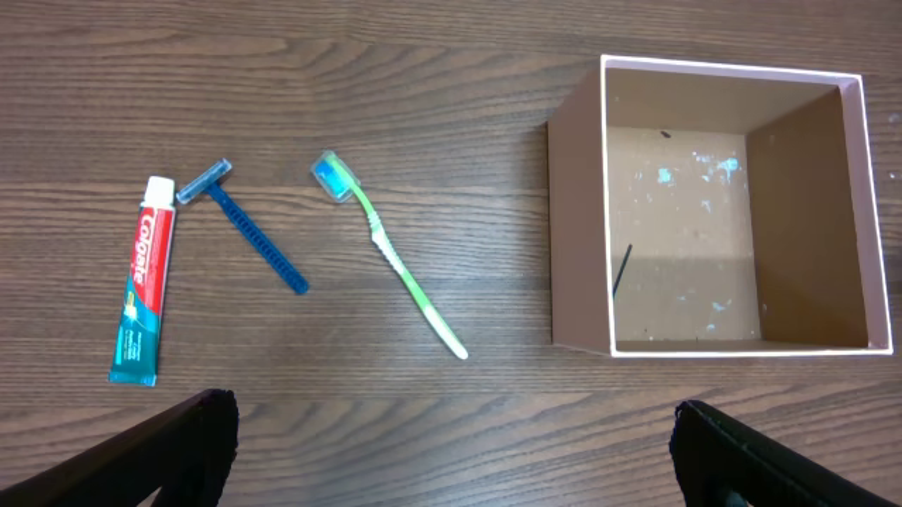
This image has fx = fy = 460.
Query: Forward gap along the approach axis between gripper tips and the blue razor, in inches? Format: JSON
Result: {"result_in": 10}
Query: Compute the distance between the fingertips and the toothpaste tube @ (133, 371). Give it in inches. Format: JSON
Result: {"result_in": 12}
Query: If the hand keeps moving straight where it points, how far until the fingertips are level with the toothbrush, in inches? Format: JSON
Result: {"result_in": 10}
